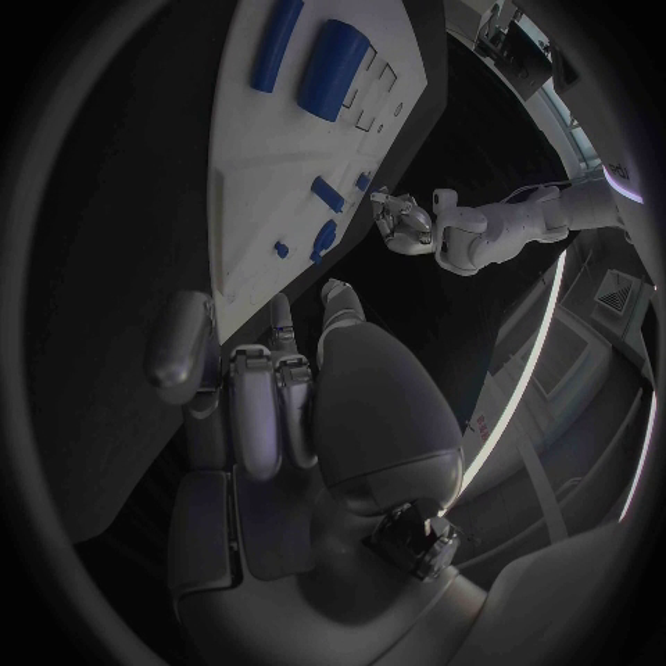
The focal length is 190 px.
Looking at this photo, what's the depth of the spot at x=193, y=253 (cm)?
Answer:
12.1 cm.
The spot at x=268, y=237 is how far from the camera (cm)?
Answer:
17.5 cm.
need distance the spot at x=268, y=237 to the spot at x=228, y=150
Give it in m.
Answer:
0.090 m.
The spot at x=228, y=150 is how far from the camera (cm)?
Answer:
8.6 cm.
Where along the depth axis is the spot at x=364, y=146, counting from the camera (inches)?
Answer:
8.7 in.
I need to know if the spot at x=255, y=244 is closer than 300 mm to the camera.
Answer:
Yes.
